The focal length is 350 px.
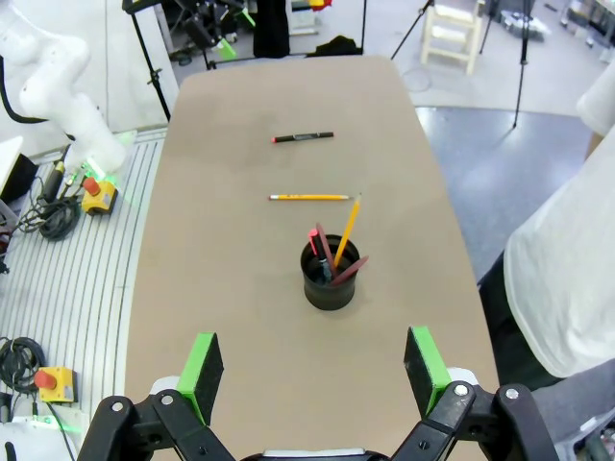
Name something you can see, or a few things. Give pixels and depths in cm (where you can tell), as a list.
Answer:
- pen holder (328,286): 46.5 cm
- orange pencil (346,233)

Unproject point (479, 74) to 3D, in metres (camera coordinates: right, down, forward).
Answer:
(1.381, -1.354, 2.374)

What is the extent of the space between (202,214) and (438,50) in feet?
8.481

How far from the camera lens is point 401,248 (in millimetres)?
594

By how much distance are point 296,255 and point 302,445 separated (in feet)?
1.011

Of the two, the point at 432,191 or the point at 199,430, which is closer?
the point at 199,430

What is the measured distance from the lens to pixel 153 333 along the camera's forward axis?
0.533 meters

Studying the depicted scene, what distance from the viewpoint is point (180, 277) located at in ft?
1.916

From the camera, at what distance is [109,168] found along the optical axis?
2.836ft

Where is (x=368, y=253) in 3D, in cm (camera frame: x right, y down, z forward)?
(10.1, 2.0, 59.3)

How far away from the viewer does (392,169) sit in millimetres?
682

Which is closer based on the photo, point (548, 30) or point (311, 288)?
point (311, 288)

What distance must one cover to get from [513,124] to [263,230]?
2255mm

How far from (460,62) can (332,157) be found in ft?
8.220

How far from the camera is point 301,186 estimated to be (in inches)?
26.35

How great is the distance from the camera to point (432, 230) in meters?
0.608

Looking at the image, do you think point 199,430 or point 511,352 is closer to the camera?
point 199,430

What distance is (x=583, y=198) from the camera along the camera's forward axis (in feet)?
1.424
